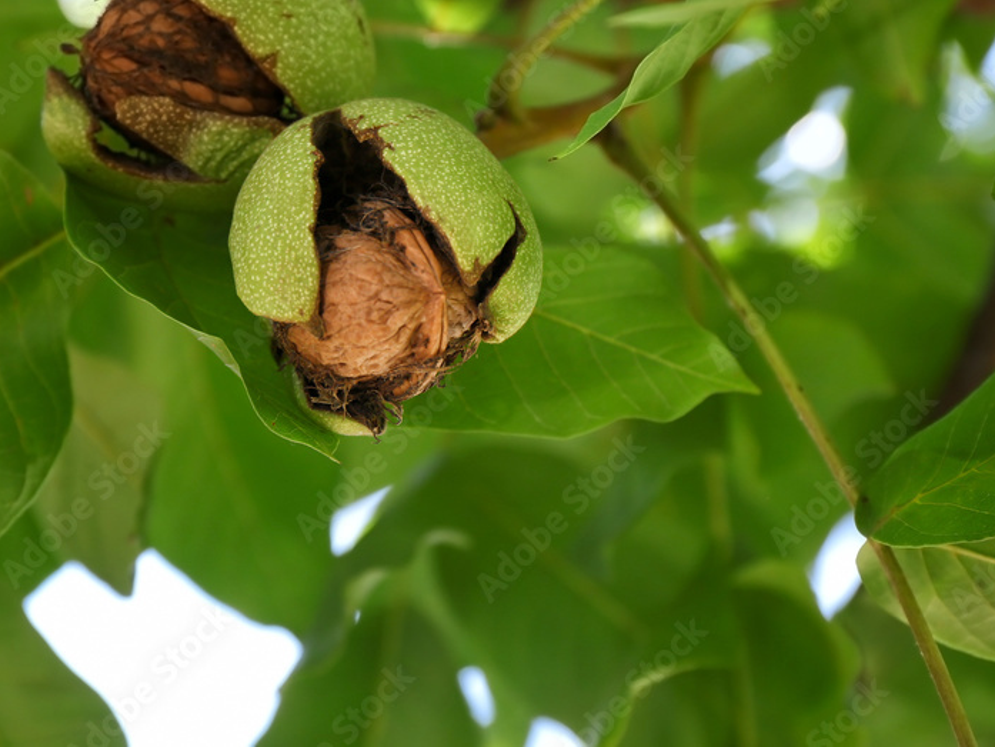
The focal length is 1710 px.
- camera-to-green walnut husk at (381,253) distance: 0.269 m.
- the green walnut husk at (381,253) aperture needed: 0.050 m.
